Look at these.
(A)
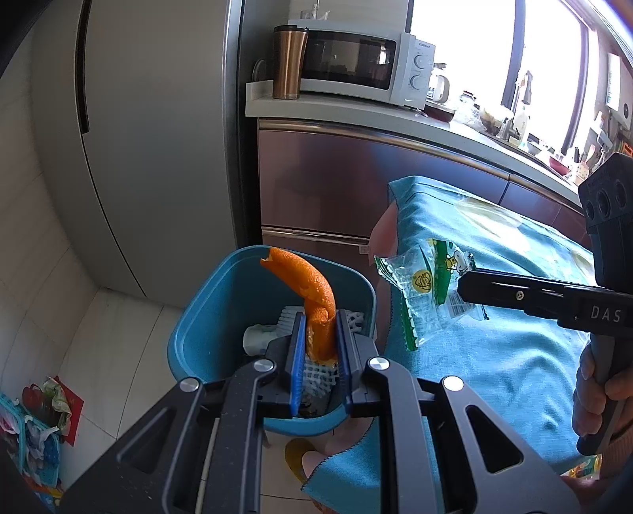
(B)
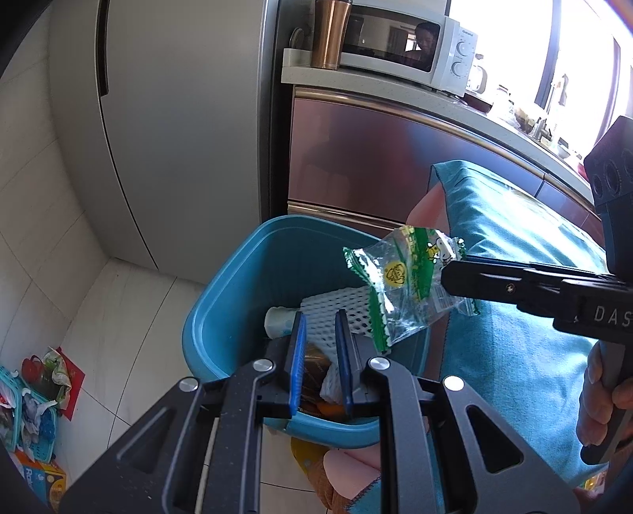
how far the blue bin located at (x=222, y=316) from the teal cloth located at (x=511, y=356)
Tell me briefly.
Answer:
Around 24.1 cm.
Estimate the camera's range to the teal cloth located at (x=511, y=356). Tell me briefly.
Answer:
11.7 cm or so.
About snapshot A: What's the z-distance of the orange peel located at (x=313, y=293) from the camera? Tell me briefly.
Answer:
Depth: 12.7 cm.
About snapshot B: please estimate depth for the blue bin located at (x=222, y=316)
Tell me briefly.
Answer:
21.0 cm or so.
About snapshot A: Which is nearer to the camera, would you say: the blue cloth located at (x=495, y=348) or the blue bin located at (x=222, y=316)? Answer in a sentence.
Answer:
The blue cloth sits closer.
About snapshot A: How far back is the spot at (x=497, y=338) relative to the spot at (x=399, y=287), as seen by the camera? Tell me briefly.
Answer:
4.3 cm.
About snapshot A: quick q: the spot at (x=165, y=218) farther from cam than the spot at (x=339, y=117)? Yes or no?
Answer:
Yes
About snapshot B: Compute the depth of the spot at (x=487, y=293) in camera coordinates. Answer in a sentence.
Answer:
Its depth is about 9.7 cm.
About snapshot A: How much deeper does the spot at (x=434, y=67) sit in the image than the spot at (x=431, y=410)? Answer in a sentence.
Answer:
The spot at (x=434, y=67) is farther by 62.7 cm.
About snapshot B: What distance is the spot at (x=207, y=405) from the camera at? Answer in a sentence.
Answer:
The spot at (x=207, y=405) sits about 6.1 cm away.
